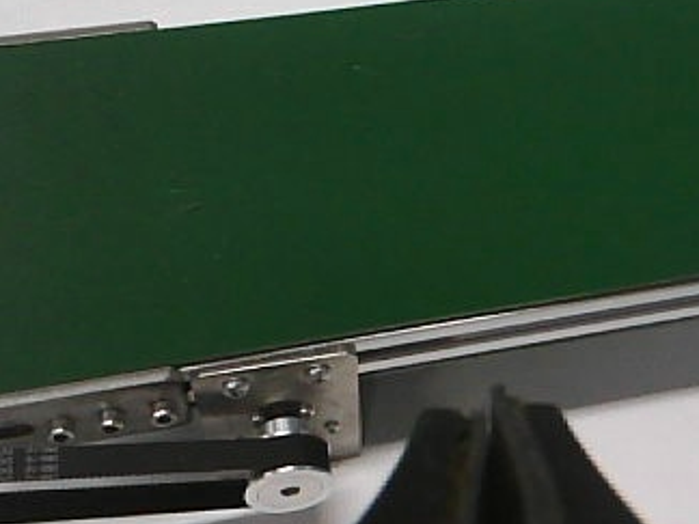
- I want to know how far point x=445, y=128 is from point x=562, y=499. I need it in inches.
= 11
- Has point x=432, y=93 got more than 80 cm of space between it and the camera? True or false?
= false
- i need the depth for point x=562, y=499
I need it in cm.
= 10
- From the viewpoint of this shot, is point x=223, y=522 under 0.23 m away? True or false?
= false
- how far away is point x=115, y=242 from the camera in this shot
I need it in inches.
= 14
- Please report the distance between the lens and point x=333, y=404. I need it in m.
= 0.35
